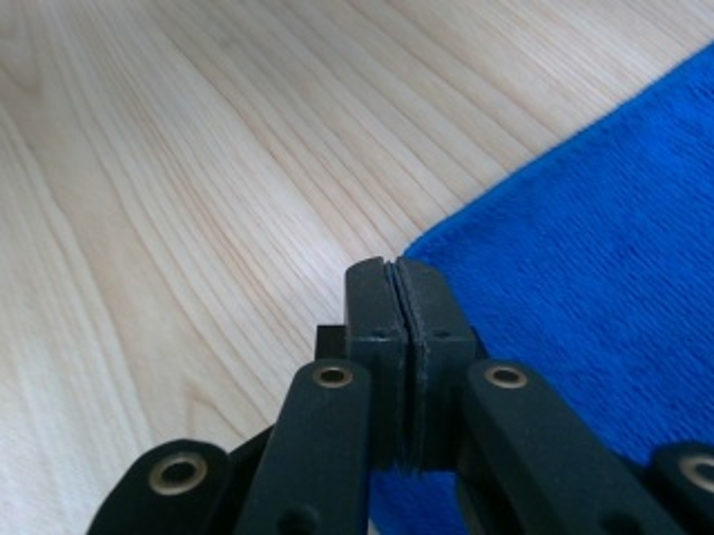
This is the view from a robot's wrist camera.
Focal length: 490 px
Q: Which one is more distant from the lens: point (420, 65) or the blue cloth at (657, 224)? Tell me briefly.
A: Point (420, 65) sits farther back.
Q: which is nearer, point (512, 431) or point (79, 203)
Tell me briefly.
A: Point (512, 431) is in front.
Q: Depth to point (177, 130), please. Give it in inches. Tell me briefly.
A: Somewhere near 6.7 inches.
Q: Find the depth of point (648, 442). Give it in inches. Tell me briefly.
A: It's roughly 4.4 inches from the lens.
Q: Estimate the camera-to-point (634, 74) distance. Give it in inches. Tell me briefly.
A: 6.4 inches, roughly.
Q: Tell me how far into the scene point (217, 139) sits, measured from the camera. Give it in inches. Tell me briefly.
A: It's about 6.5 inches away.
